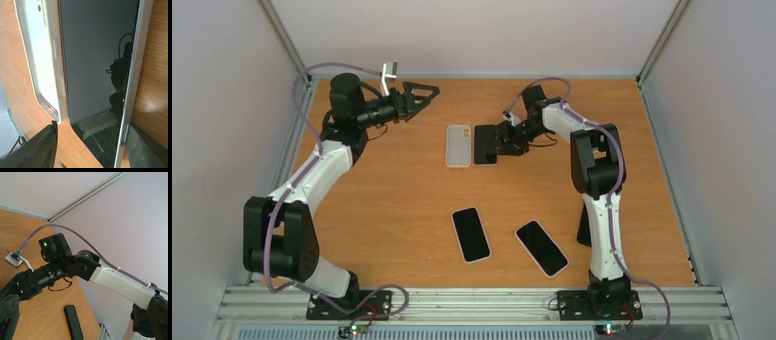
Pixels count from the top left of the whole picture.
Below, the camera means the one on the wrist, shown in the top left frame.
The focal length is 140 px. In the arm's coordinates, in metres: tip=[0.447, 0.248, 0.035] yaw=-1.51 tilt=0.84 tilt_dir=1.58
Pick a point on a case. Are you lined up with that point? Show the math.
Case: at (39, 52)
Where the gripper would land if lowered straight down: (106, 122)
Offset right in the picture ≈ -0.107 m
Offset up in the picture ≈ 0.038 m
Picture right, in the arm's axes = (cos(yaw), sin(yaw)) = (cos(-1.51), sin(-1.51)) = (0.061, -0.998)
Picture up, in the arm's axes = (-sin(yaw), cos(yaw)) = (0.998, 0.061)
Move = offset right * picture right + offset up * picture up = -0.107 * (0.061, -0.998) + 0.038 * (0.998, 0.061) = (0.031, 0.109) m
Target = tip + move = (0.447, 0.248) + (0.031, 0.109) = (0.478, 0.357) m
Length of the move = sqrt(0.031^2 + 0.109^2) = 0.113 m
Lined up (within 0.02 m)? 0.113 >= 0.02, so no
